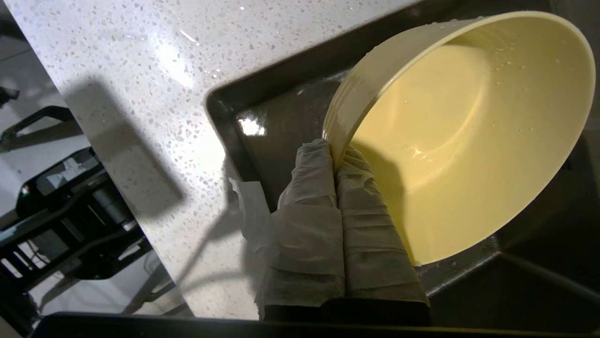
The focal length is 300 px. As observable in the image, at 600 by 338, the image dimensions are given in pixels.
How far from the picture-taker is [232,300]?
0.914 ft

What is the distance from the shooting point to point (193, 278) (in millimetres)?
272

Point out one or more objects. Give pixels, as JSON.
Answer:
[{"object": "bowl", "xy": [468, 141]}]

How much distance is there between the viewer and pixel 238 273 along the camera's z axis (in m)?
0.28
